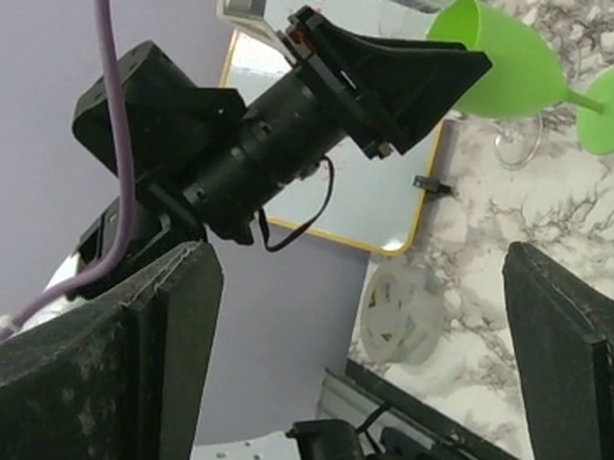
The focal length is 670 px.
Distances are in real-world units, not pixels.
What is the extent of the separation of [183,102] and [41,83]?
49.8 cm

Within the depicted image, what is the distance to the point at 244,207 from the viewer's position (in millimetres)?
407

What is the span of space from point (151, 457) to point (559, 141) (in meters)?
0.545

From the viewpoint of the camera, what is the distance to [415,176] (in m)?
0.751

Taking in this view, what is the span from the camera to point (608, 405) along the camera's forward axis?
0.258 ft

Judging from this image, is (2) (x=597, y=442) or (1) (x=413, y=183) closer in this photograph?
(2) (x=597, y=442)

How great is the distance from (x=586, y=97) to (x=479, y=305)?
23.0cm

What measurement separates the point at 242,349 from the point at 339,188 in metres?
0.266

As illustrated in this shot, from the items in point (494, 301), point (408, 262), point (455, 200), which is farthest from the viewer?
point (408, 262)

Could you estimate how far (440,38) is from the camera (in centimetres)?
50.0

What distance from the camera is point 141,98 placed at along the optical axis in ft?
1.211

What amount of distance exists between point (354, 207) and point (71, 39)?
39.4cm

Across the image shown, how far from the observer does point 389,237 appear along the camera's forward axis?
762mm

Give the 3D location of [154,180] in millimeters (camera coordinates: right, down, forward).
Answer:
(-86, -29, 393)

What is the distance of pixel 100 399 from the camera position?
0.094 metres

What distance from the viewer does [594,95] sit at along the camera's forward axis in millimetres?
541

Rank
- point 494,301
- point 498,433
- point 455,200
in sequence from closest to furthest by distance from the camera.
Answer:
point 498,433
point 494,301
point 455,200

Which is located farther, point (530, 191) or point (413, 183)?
point (413, 183)

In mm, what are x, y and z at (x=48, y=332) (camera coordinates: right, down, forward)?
(-37, 14, 101)

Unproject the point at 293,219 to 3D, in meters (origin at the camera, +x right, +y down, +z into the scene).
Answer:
(-0.014, -0.014, 0.794)

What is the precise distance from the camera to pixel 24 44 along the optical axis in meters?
0.794

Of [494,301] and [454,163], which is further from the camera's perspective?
[454,163]

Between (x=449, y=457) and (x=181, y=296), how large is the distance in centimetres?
56.9
